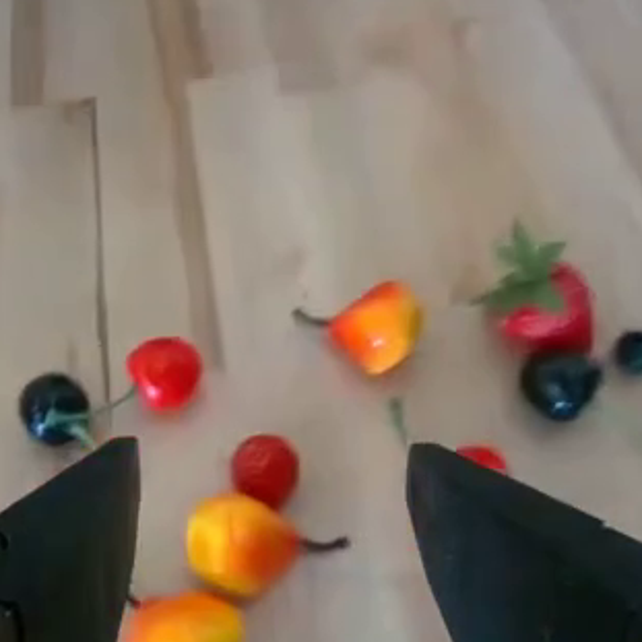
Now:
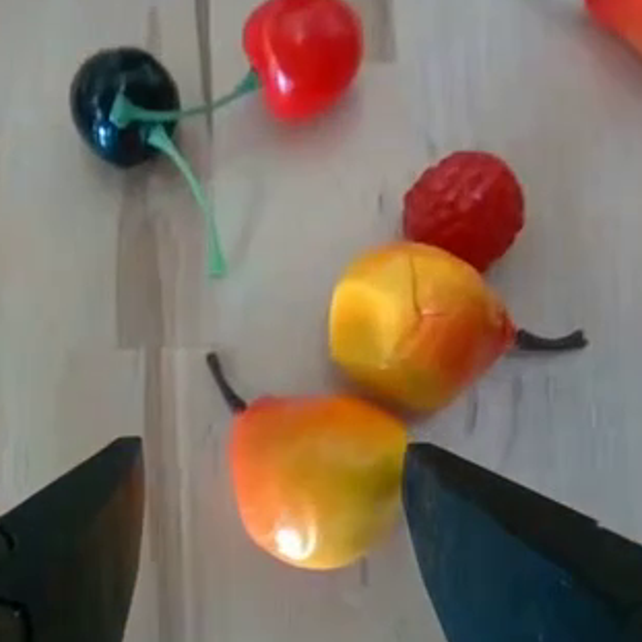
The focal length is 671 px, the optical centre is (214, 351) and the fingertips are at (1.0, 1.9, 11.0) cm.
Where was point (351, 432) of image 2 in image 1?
[202, 616]
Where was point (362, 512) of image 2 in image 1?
out of view
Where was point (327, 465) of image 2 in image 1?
[187, 638]
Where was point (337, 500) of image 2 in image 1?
out of view
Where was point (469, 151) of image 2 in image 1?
[262, 434]
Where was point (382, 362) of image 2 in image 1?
[217, 570]
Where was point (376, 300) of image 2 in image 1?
[210, 531]
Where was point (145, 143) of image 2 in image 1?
[68, 433]
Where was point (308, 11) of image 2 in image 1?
[165, 351]
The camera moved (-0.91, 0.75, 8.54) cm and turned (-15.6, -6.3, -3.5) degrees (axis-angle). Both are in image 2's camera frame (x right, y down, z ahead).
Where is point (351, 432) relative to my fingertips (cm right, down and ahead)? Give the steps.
Match in image 1: (202, 616)
Lens distortion: small
Without the rotation = (202, 616) rotated by (15.6, 6.3, 3.5) degrees = (265, 422)
Disparity in x = 265 - 351 = -86 px
Pixels from centre = 265 - 214 = 51 px
Depth = (focal length · move right - pixels from centre · move ahead) / disparity = (671 · (-0.91) - 51 · 8.54) / (-86) = (-610.61 - 435.54) / (-86) = -1046.15 / (-86) = 12.2 cm
Right of the camera = (x - centre x) · depth / focal length = (351 - 214) · 12.2 / 671 = 2.5 cm
Down from the camera = (y - centre y) · depth / focal length = (432 - 351) · 12.2 / 671 = 1.5 cm
Offset = (right, down, depth) - fingertips = (2.5, 1.5, 12.2) - (1.0, 1.9, 11.0) = (1.5, -0.4, 1.2) cm
Between the fingers? maybe
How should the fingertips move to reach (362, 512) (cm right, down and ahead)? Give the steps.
Match in image 1: out of view, so can't triangulate
Estimated depth ≈ 11.1 cm
Right of the camera = (x - centre x) · depth / focal length = (362 - 214) · 11.1 / 671 = 2.4 cm
Down from the camera = (y - centre y) · depth / focal length = (512 - 351) · 11.1 / 671 = 2.7 cm
Offset = (right, down, depth) - fingertips = (2.4, 2.7, 11.1) - (1.0, 1.9, 11.0) = (1.4, 0.8, 0.1) cm
Between the fingers? yes
